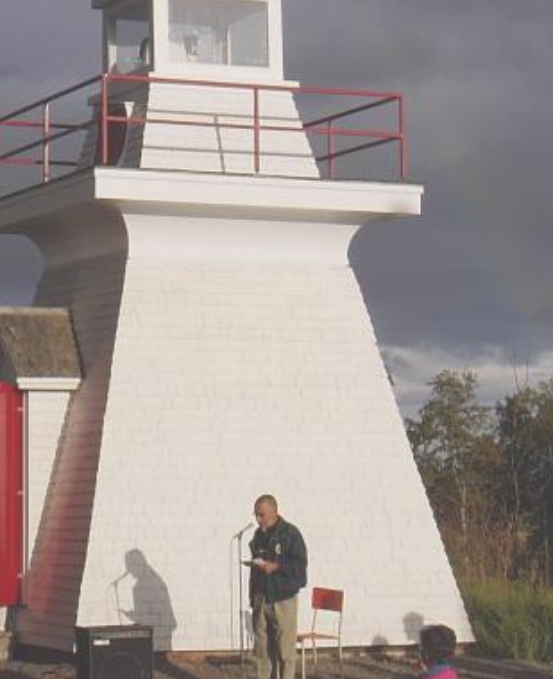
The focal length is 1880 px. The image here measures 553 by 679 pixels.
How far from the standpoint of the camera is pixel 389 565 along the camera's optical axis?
20291mm

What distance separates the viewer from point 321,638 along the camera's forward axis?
1941cm

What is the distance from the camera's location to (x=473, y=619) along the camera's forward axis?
22.0 meters

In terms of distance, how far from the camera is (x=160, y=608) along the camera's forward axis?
759 inches

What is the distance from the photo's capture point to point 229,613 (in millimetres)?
19510

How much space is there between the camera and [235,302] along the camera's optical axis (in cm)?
2033

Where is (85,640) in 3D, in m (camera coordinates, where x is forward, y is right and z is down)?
(16.20, -1.64, 2.59)

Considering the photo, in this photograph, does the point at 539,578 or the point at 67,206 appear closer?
the point at 67,206

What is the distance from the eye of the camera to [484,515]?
102ft

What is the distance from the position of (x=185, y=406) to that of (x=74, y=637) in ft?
8.78

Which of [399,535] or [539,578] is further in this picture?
[539,578]

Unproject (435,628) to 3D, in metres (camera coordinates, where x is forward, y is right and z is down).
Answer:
(11.59, 0.96, 1.76)

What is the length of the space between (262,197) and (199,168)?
863 mm

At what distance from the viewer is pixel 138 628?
16.4 metres

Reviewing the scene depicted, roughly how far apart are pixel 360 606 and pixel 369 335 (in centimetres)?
301

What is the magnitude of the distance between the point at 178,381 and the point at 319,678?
345 centimetres

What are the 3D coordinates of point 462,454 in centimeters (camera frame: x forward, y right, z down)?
(3982, 389, 241)

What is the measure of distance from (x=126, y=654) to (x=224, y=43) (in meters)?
7.88

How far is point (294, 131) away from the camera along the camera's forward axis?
2089 cm

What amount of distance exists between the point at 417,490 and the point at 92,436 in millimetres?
3627
